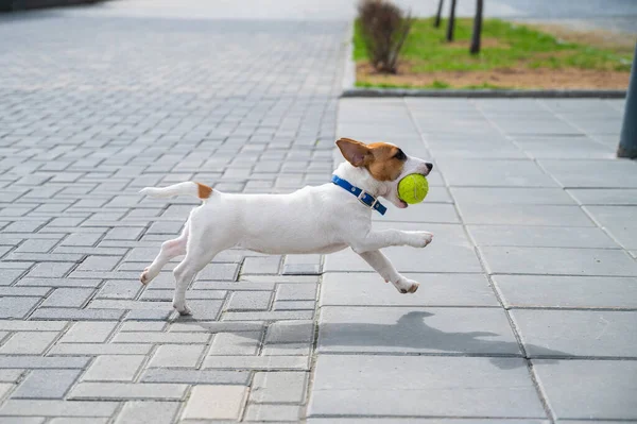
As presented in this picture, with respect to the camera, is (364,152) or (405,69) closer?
(364,152)

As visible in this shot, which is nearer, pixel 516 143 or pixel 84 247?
pixel 84 247

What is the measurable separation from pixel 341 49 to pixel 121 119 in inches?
413

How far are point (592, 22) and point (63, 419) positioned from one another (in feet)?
97.1

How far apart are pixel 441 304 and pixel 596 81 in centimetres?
1051

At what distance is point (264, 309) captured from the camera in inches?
187

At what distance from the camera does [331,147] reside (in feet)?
30.1

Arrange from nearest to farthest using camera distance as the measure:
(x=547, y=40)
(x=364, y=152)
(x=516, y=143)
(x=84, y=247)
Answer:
1. (x=364, y=152)
2. (x=84, y=247)
3. (x=516, y=143)
4. (x=547, y=40)

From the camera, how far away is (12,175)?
784 centimetres

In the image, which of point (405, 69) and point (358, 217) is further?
point (405, 69)

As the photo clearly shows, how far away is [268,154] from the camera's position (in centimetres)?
880

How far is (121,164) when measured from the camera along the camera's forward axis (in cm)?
836

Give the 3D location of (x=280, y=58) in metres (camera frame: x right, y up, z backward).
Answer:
(-0.83, 3.37, -17.97)

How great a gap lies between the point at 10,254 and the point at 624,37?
21.5m

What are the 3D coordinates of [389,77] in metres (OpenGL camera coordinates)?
(1.30, 2.49, -15.06)

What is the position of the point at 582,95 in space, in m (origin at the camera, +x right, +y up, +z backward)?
(4.12, 1.82, -12.73)

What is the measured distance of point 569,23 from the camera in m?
29.5

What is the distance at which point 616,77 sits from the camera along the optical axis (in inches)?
572

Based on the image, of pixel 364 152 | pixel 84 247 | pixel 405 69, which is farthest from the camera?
pixel 405 69

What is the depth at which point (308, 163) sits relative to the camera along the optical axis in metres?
8.34

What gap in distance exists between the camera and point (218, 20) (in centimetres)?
2859

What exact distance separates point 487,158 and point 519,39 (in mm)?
14459

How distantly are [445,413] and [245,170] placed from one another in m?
4.87
